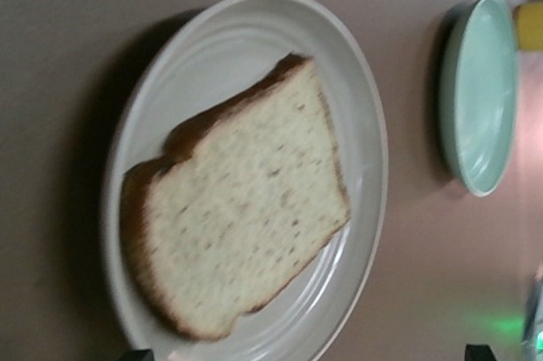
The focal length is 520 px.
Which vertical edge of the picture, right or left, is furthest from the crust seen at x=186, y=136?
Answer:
right
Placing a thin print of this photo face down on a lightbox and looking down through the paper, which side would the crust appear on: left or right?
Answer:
right
